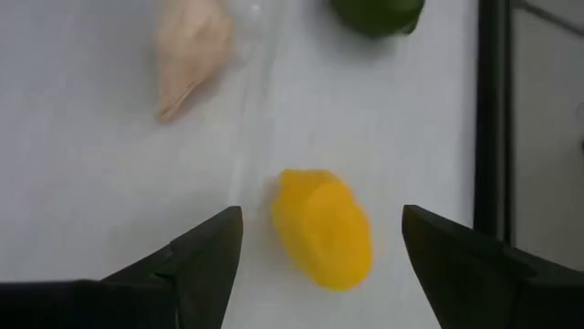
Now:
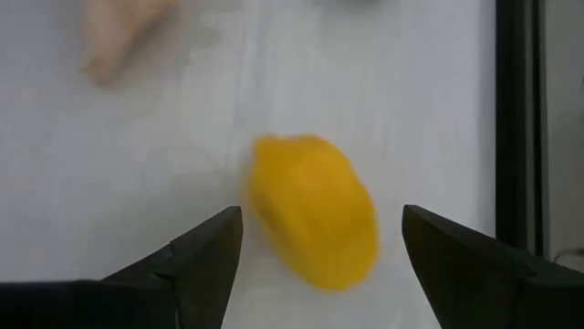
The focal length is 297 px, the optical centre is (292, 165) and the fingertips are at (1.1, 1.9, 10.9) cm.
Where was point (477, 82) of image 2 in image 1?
[460, 122]
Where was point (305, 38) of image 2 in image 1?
[320, 90]
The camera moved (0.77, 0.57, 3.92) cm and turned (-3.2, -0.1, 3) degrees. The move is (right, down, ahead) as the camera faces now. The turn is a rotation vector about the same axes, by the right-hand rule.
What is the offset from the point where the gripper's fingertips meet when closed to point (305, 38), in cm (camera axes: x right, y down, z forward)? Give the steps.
In image 1: (320, 90)
Lens distortion: small
Without the rotation = (320, 90) rotated by (3.2, 0.1, -3) degrees = (317, 71)
Disparity in y = 71 - 38 = 33 px
Pixels from centre = 71 - 165 = -94 px
Depth = (focal length * move down - pixels from centre * move ahead) / disparity = (297 * 0.57 - (-94) * 3.92) / 33 = (169.29 - (-368.48)) / 33 = 537.77 / 33 = 16.3 cm
Right of the camera = (x - centre x) * depth / focal length = (305 - 292) * 16.3 / 297 = 0.7 cm
Down from the camera = (y - centre y) * depth / focal length = (38 - 165) * 16.3 / 297 = -7.0 cm
Offset = (right, down, depth) - fingertips = (0.7, -7.0, 16.3) - (1.1, 1.9, 10.9) = (-0.4, -8.9, 5.4) cm
Between the fingers? no
